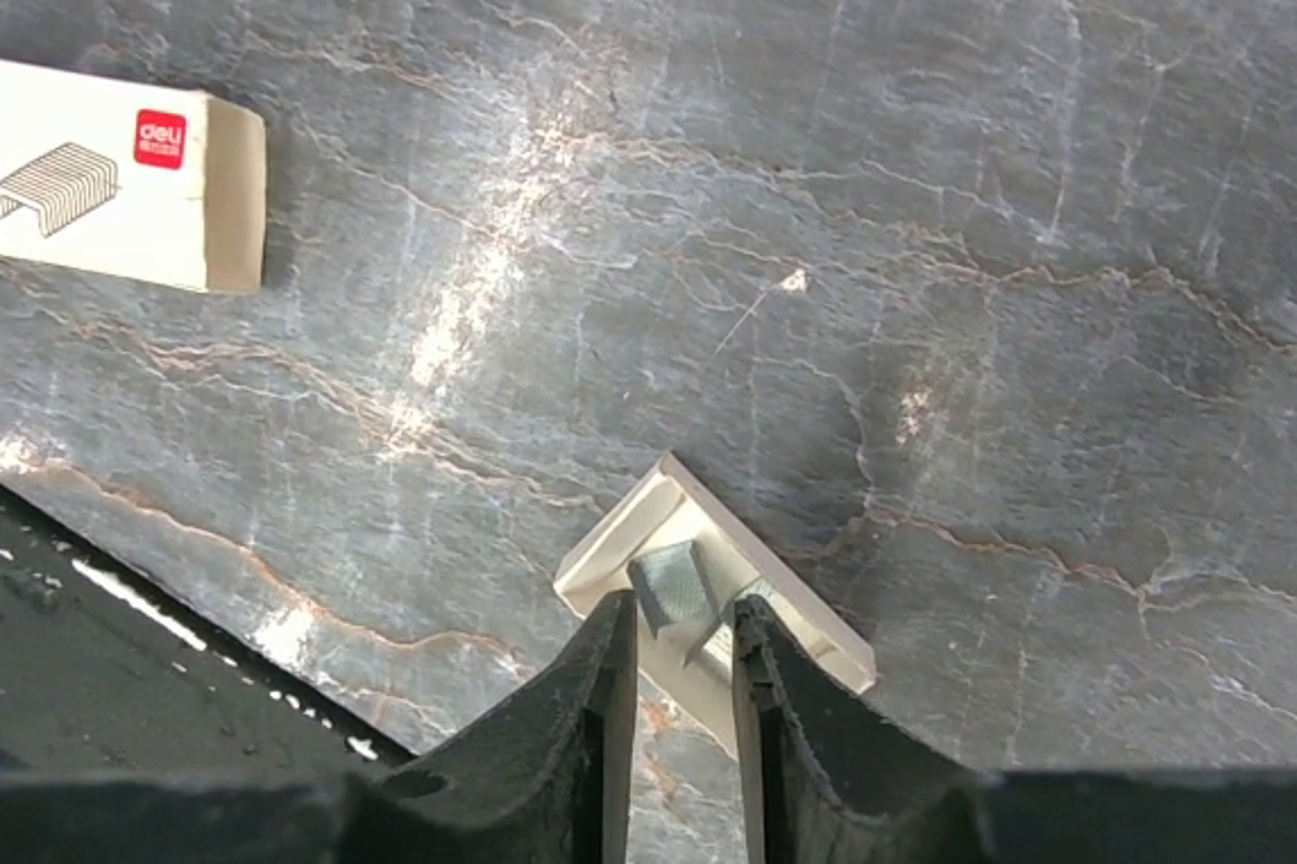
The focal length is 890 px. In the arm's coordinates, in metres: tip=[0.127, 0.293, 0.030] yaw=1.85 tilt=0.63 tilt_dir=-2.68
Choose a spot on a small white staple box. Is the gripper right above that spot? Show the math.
Small white staple box: pixel (112, 178)
Where the gripper would land: (685, 606)
Error right in the picture ≈ -0.091 m
Error up in the picture ≈ 0.071 m
Picture right, in the arm's axes = (cos(yaw), sin(yaw)) = (cos(1.85), sin(1.85)) = (-0.276, 0.961)
Picture up, in the arm's axes = (-sin(yaw), cos(yaw)) = (-0.961, -0.276)
Move = error right × picture right + error up × picture up = -0.091 × (-0.276, 0.961) + 0.071 × (-0.961, -0.276) = (-0.043, -0.107) m
New position = tip + move = (0.127, 0.293) + (-0.043, -0.107) = (0.084, 0.186) m
Distance to move = √((-0.043)² + (-0.107)²) = 0.115 m
Lined up (within 0.02 m)? 0.115 ≥ 0.02, so no
